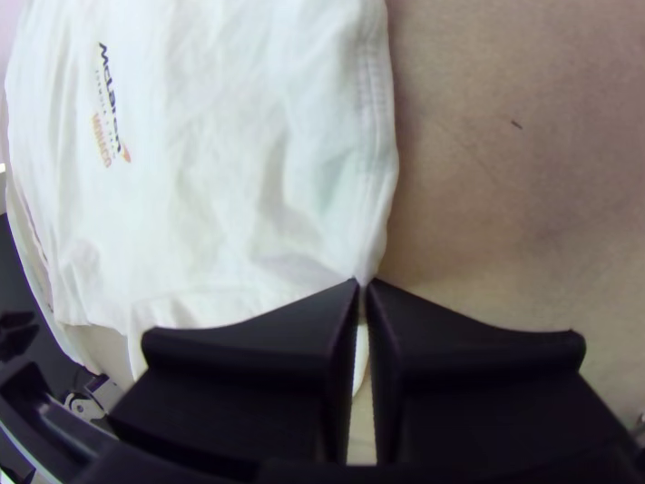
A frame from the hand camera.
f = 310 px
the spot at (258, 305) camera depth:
14 centimeters
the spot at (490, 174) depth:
8 centimeters
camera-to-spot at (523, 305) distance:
10 centimeters
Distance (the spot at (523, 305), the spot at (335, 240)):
7 centimeters
